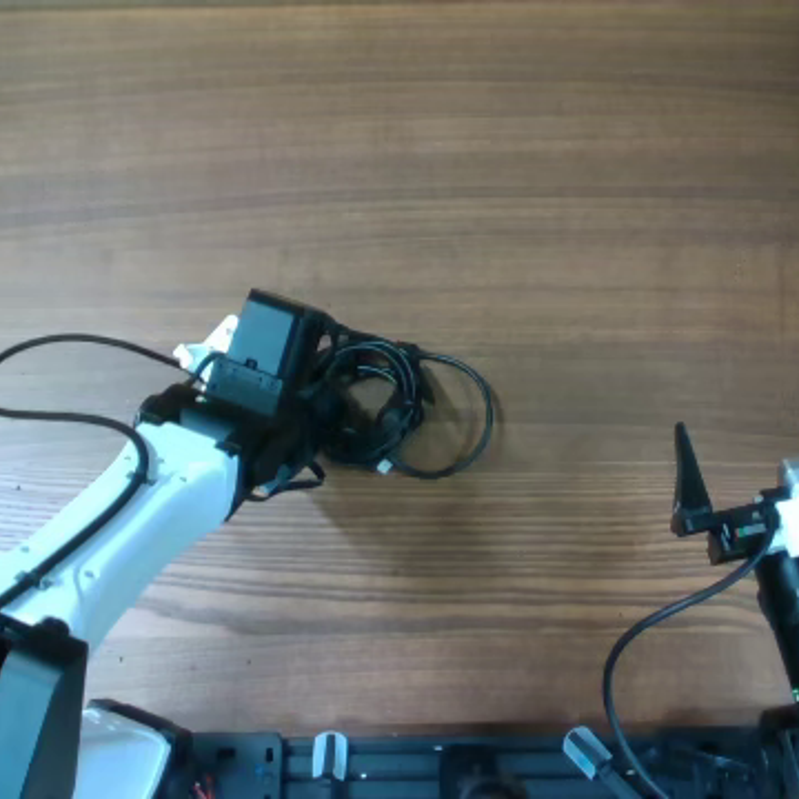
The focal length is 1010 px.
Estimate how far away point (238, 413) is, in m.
0.627
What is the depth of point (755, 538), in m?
0.678
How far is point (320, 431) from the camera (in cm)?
79.2
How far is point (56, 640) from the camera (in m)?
0.435
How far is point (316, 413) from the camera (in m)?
0.790
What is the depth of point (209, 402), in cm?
63.1
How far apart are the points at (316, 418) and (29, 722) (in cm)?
39.4
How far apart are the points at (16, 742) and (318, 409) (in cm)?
40.3
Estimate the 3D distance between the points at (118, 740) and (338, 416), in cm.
28.7
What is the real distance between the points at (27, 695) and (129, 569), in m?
0.097
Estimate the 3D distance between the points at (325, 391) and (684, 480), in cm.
27.8
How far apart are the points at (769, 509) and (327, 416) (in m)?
0.331
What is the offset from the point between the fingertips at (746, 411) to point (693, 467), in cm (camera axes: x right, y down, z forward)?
-4.6, 3.9, -2.8
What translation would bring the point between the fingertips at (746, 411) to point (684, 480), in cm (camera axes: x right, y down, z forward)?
-5.4, 4.7, -3.3
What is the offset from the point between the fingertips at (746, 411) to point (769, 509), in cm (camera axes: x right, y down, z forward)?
-0.3, 6.5, -5.6
